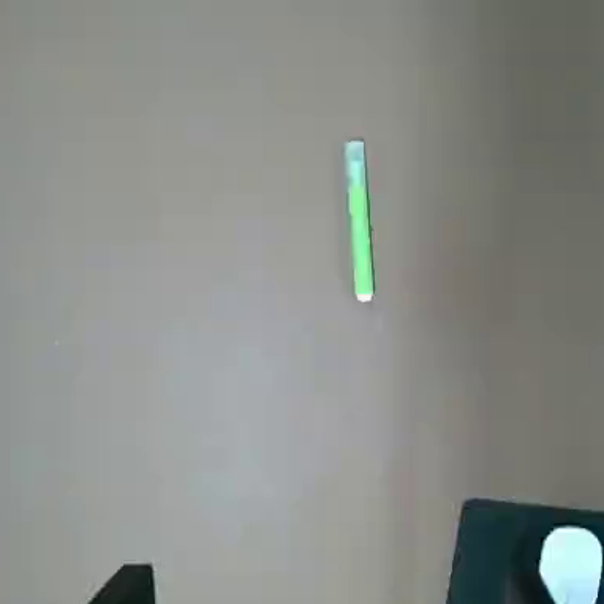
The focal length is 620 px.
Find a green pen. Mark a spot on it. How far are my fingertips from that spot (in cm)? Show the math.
Where the fingertips would meet: pixel (334, 577), depth ≈ 15.6 cm
Green pen: pixel (358, 203), depth ≈ 52.1 cm
Forward = object depth − fingertip depth = 52.1 − 15.6 = 36.5 cm
Right of the fingertips ≈ 0.1 cm
Down from the fingertips ≈ -20.0 cm
Straight-line distance = √(forward² + right² + down²) = √(36.5² + 0.1² + (-20.0)²) = 41.6 cm
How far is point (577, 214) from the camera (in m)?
0.52
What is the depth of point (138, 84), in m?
0.50
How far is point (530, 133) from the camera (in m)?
0.51
